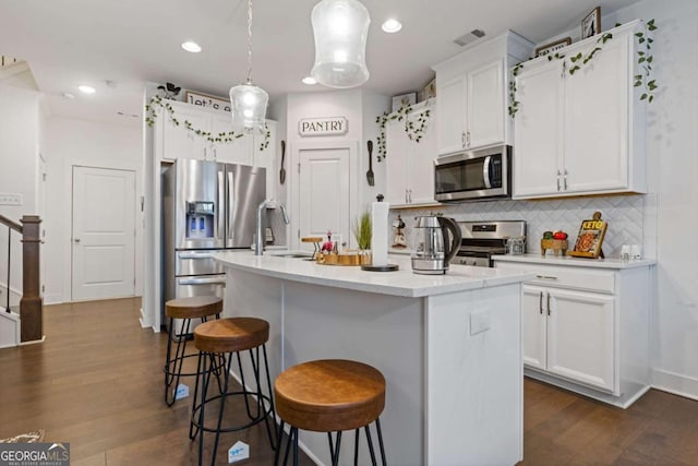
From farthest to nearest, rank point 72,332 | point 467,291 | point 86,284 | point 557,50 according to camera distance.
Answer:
point 86,284 > point 72,332 > point 557,50 > point 467,291

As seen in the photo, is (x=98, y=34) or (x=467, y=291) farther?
(x=98, y=34)

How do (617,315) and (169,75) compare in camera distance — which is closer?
(617,315)

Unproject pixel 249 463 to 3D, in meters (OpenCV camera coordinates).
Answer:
(-0.48, 1.10, 1.79)

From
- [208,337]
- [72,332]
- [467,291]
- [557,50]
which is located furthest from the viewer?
[72,332]

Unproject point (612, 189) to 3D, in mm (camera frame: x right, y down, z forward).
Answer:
(1836, -304, 2611)

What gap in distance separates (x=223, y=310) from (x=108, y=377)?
96cm

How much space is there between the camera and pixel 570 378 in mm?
2541

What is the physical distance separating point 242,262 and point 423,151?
265 centimetres

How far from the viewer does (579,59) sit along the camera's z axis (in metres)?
2.77

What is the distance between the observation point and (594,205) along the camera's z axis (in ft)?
9.73

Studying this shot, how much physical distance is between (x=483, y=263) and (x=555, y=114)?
1.31 m

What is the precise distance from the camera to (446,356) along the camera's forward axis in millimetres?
1395

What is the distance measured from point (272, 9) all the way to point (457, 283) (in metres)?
2.61

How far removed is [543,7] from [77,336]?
17.1 ft

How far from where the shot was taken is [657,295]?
8.81 ft

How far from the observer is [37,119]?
4.59 meters

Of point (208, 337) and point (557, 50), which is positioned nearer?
point (208, 337)

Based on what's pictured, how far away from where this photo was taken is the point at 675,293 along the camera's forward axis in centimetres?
261

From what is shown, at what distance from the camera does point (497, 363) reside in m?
1.62

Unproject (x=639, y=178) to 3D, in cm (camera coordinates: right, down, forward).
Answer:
(205, -38, 264)

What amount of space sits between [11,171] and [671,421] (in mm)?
6498

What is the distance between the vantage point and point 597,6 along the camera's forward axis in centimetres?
277
